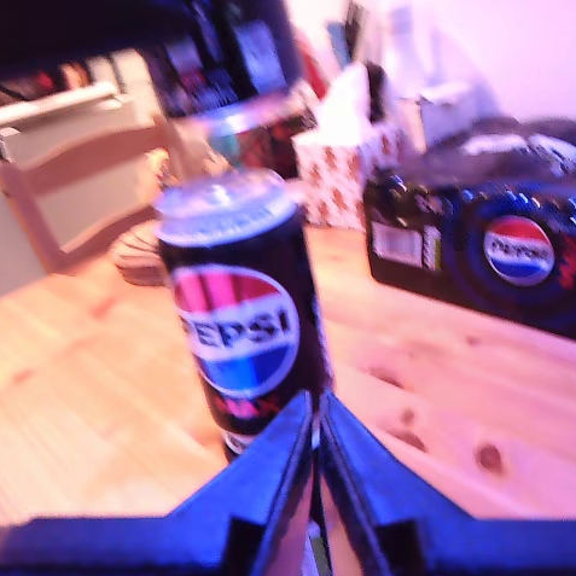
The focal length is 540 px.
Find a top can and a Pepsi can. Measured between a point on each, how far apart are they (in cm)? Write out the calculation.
Top can: at (230, 208), depth ≈ 21.1 cm
Pepsi can: at (232, 244), depth ≈ 20.9 cm
Offset across the image ≈ 1.4 cm
Depth offset = 21.1 - 20.9 = 0.2 cm
Distance = √(offset across the image² + depth offset²) = √(1.4² + 0.2²) = 1.4 cm
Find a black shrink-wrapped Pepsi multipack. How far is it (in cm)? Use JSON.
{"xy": [541, 224], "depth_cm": 44.4}
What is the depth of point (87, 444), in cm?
46.6
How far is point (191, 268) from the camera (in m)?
0.22
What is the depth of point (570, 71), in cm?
63.9
